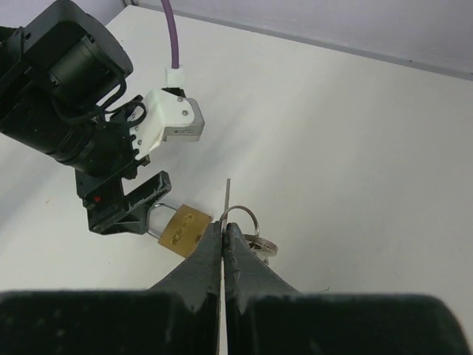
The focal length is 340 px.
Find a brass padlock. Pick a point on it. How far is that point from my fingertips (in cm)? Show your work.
Where the fingertips would meet: at (223, 229), depth ≈ 15.0 cm
Brass padlock: at (183, 232), depth ≈ 46.7 cm
Ahead = object depth − fingertip depth = 46.7 − 15.0 = 31.7 cm
Right of the fingertips ≈ -5.8 cm
Down from the fingertips ≈ 4.0 cm
Distance = √(ahead² + right² + down²) = √(31.7² + (-5.8)² + 4.0²) = 32.5 cm
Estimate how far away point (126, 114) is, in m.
0.36
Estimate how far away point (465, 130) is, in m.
0.47
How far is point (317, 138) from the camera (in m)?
0.52
